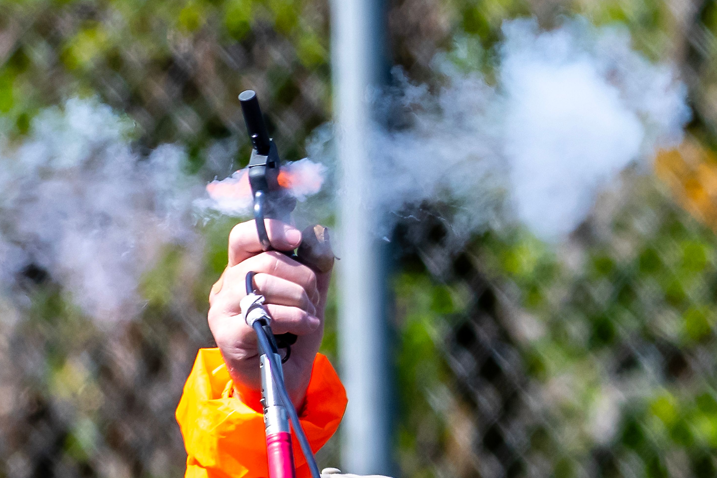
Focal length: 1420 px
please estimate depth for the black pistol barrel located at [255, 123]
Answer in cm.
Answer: Around 111.3 centimetres.
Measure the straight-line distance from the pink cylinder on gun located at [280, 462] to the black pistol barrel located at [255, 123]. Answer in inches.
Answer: Around 10.4 inches.
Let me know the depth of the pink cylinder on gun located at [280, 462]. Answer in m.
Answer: Around 1.071 metres.
